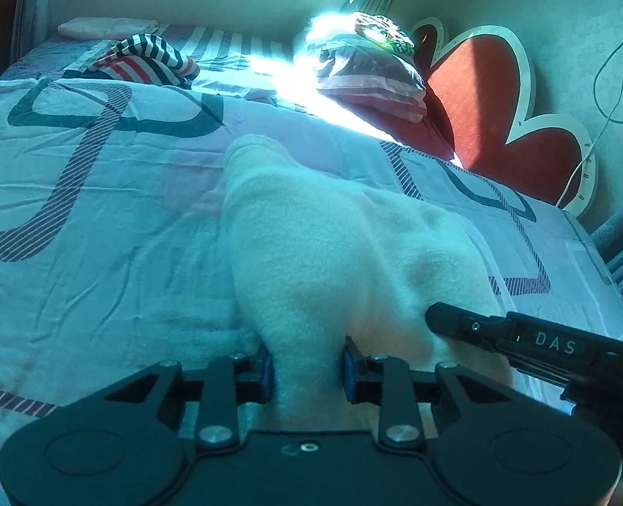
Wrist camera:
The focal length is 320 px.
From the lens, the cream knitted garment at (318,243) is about fifteen centimetres away.
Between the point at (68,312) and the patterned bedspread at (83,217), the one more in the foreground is the point at (68,312).
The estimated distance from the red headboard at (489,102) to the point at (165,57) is one hundred fifteen centimetres.
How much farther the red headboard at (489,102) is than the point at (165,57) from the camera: forty-one centimetres.
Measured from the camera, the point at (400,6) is one hundred thirty-five centimetres away.
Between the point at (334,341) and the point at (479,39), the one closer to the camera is the point at (334,341).
